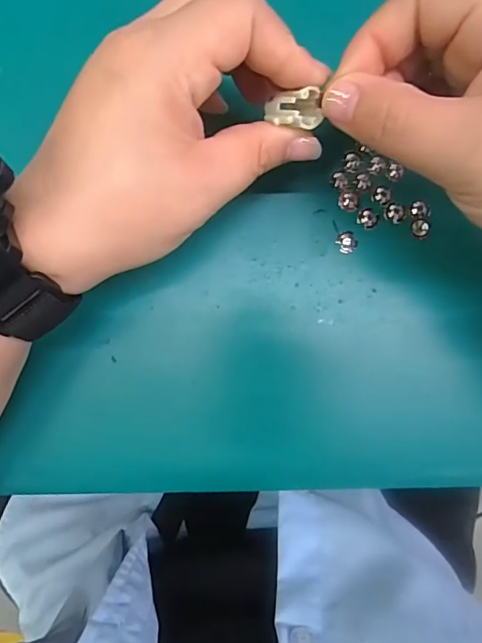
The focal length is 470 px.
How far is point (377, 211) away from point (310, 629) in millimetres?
198

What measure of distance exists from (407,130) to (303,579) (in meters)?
0.210

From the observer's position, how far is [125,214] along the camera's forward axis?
0.158m

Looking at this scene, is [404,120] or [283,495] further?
[283,495]

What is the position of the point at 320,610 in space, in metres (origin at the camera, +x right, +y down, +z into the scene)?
(0.037, 0.135, 0.221)

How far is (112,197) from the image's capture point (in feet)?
0.506

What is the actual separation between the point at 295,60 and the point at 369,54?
27 millimetres

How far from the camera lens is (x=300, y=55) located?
0.160 metres

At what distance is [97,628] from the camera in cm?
20.3

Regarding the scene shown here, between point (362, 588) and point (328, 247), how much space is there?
0.164 meters

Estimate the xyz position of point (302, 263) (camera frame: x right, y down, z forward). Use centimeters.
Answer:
(3.0, -2.8, 23.1)

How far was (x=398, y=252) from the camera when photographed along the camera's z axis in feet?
0.758

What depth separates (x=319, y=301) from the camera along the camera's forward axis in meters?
0.231

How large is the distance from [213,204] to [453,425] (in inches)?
6.37

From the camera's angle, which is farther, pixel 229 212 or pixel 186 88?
pixel 229 212

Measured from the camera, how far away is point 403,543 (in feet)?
0.798

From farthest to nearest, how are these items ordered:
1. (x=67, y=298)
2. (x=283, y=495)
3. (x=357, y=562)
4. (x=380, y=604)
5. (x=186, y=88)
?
(x=283, y=495)
(x=357, y=562)
(x=380, y=604)
(x=67, y=298)
(x=186, y=88)

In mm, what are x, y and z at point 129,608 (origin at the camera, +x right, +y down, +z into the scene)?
(-52, 134, 220)

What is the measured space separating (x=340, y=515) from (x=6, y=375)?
0.188 m

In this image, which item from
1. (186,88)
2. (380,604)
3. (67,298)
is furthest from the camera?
(380,604)

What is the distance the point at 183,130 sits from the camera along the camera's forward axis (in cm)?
15.4

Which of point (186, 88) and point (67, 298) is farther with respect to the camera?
point (67, 298)

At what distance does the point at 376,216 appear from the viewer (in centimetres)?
23.2
